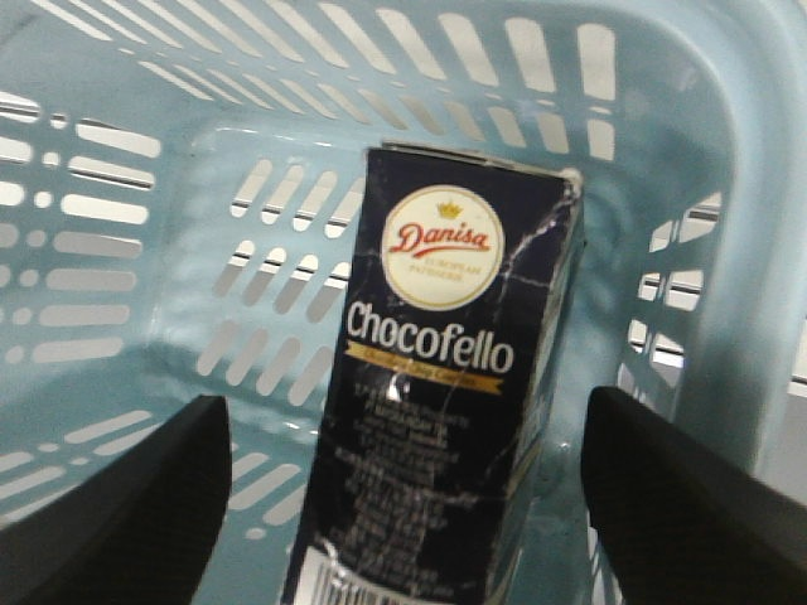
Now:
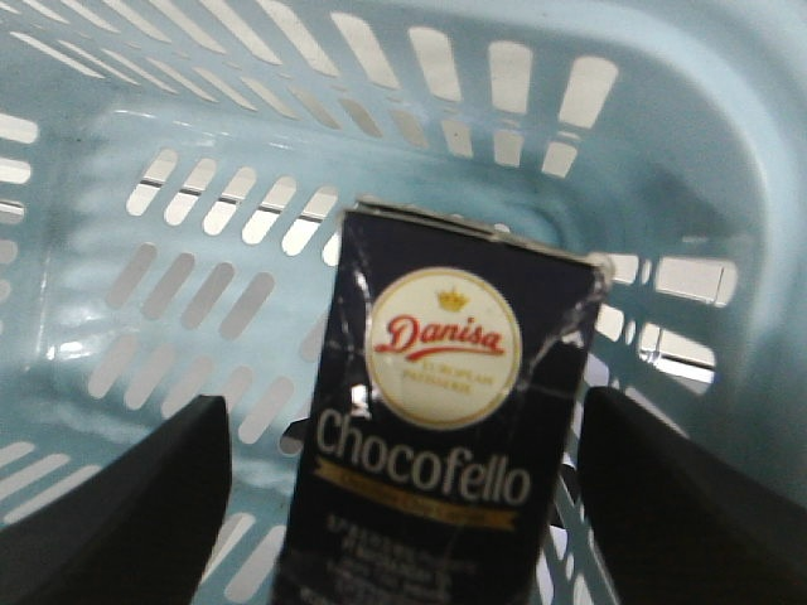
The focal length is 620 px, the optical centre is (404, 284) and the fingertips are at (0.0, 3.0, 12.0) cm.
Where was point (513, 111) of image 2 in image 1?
[545, 90]
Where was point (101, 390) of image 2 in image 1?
[207, 368]
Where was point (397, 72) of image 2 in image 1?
[440, 62]
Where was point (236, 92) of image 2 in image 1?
[317, 101]
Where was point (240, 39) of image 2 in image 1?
[313, 46]
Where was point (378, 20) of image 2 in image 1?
[413, 11]
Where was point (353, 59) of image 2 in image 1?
[403, 53]
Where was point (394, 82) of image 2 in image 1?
[440, 73]
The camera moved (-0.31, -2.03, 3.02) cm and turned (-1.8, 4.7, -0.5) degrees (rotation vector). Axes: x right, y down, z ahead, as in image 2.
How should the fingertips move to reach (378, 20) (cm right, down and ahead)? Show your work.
Same point in image 1: (413, 11)
Lens distortion: small
Without the rotation = (413, 11) rotated by (1.8, -4.7, 0.5) degrees = (364, -13)
Shift in y = -13 - 20 = -33 px
Pixels from centre = -13 - 284 = -297 px
Depth = (focal length * move down - pixels from centre * move ahead) / shift = (620 * (-2.03) - (-297) * 3.02) / (-33) = (-1258.6 - (-896.94)) / (-33) = -361.66 / (-33) = 11.0 cm
Right of the camera = (x - centre x) * depth / focal length = (378 - 404) * 11.0 / 620 = -0.5 cm
Down from the camera = (y - centre y) * depth / focal length = (20 - 284) * 11.0 / 620 = -4.7 cm
Offset = (right, down, depth) - fingertips = (-0.5, -4.7, 11.0) - (0.0, 3.0, 12.0) = (-0.5, -7.7, -1.0) cm
Between the fingers? no
